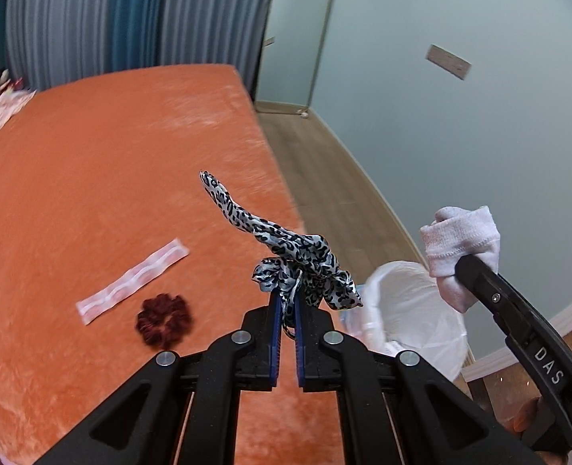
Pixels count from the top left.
farther from viewpoint the spot at pixel 333,90 vs the spot at pixel 433,89	spot at pixel 333,90
range to the spot at pixel 382,386 (centimeters)	6
measured depth of the spot at pixel 313,40 (centimeters)	158
camera depth of the spot at pixel 98,307 (centimeters)	29
depth order the spot at pixel 115,341 vs the spot at pixel 176,272 - farther	spot at pixel 176,272
the spot at pixel 313,40–the spot at pixel 98,307 distance (centimeters)	220
distance between the spot at pixel 433,89 and the spot at pixel 115,341 (centimeters)	139
